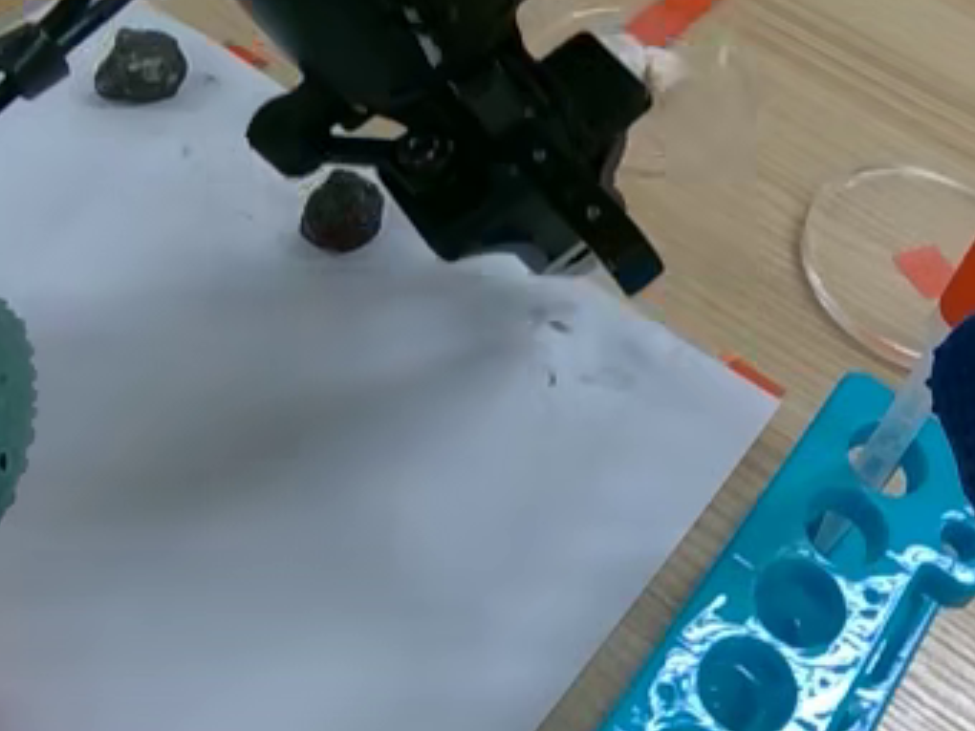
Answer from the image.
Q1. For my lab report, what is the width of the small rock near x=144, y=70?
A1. 0.028 meters

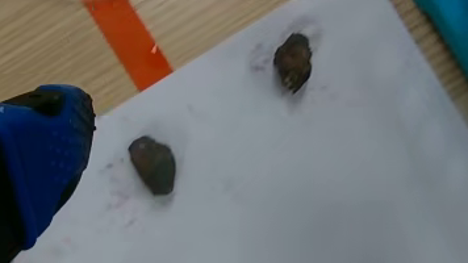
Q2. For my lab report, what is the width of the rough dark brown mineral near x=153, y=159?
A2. 0.017 meters

